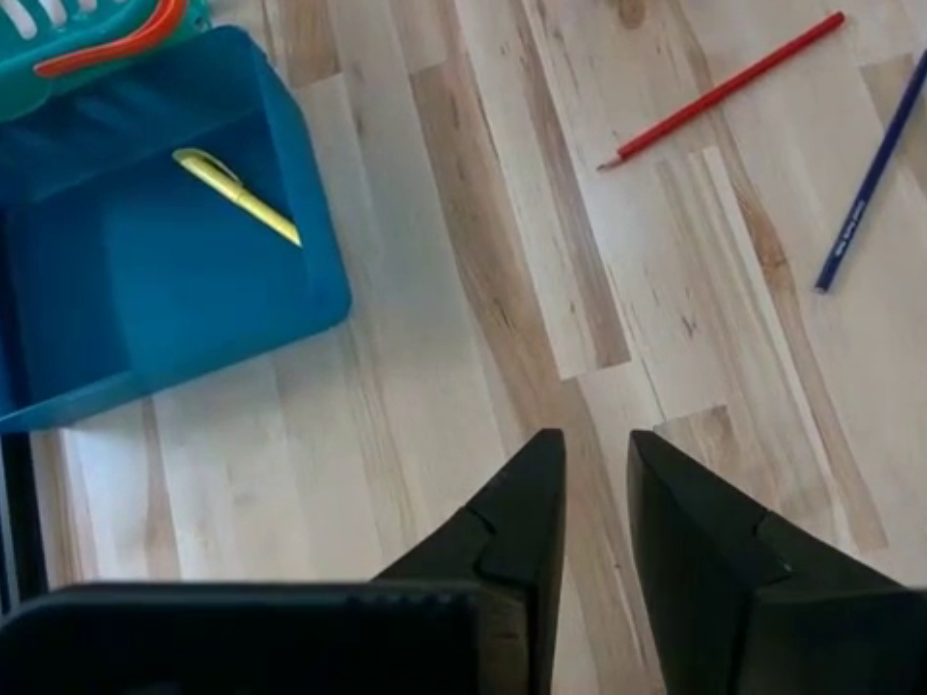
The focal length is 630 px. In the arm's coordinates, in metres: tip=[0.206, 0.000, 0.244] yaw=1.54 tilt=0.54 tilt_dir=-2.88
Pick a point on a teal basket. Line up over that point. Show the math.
Teal basket: pixel (49, 49)
Where the gripper would land: (644, 461)
Gap right in the image ≈ -0.318 m
Gap up in the image ≈ 0.223 m
Image right, in the arm's axes = (cos(yaw), sin(yaw)) = (cos(1.54), sin(1.54)) = (0.031, 1.000)
Image up, in the arm's axes = (-sin(yaw), cos(yaw)) = (-1.000, 0.031)
Move = gap right × image right + gap up × image up = -0.318 × (0.031, 1.000) + 0.223 × (-1.000, 0.031) = (-0.233, -0.311) m
Goal = tip + move = (0.206, 0.000) + (-0.233, -0.311) = (-0.027, -0.311) m
Length of the move = √((-0.233)² + (-0.311)²) = 0.389 m
Lined up already (within 0.02 m)? 0.389 ≥ 0.02, so no
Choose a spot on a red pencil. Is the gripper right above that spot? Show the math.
Red pencil: pixel (649, 136)
Where the gripper would land: (644, 461)
Gap right in the image ≈ 0.009 m
Gap up in the image ≈ 0.200 m
Image right, in the arm's axes = (cos(yaw), sin(yaw)) = (cos(1.54), sin(1.54)) = (0.031, 1.000)
Image up, in the arm's axes = (-sin(yaw), cos(yaw)) = (-1.000, 0.031)
Move = gap right × image right + gap up × image up = 0.009 × (0.031, 1.000) + 0.200 × (-1.000, 0.031) = (-0.200, 0.015) m
Goal = tip + move = (0.206, 0.000) + (-0.200, 0.015) = (0.006, 0.015) m
Length of the move = √((-0.200)² + 0.015²) = 0.201 m
Lined up (within 0.02 m)? 0.201 ≥ 0.02, so no
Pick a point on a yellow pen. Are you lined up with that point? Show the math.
Yellow pen: pixel (194, 157)
Where the gripper would land: (644, 461)
Gap right in the image ≈ -0.300 m
Gap up in the image ≈ 0.204 m
Image right, in the arm's axes = (cos(yaw), sin(yaw)) = (cos(1.54), sin(1.54)) = (0.031, 1.000)
Image up, in the arm's axes = (-sin(yaw), cos(yaw)) = (-1.000, 0.031)
Move = gap right × image right + gap up × image up = -0.300 × (0.031, 1.000) + 0.204 × (-1.000, 0.031) = (-0.213, -0.294) m
Goal = tip + move = (0.206, 0.000) + (-0.213, -0.294) = (-0.007, -0.294) m
Length of the move = √((-0.213)² + (-0.294)²) = 0.363 m
Lined up (within 0.02 m)? 0.363 ≥ 0.02, so no
